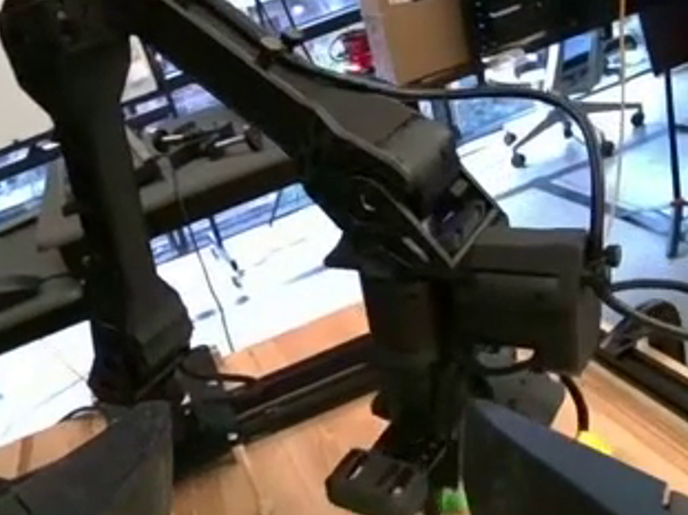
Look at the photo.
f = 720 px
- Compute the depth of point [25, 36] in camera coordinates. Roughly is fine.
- About 447 millimetres.
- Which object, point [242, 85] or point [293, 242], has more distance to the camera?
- Point [293, 242].
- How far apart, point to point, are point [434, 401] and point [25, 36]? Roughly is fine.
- About 347 millimetres.
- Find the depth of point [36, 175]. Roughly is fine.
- About 3009 millimetres.
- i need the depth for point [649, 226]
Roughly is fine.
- About 2790 millimetres.
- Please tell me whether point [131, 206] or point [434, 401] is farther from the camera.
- Point [131, 206].
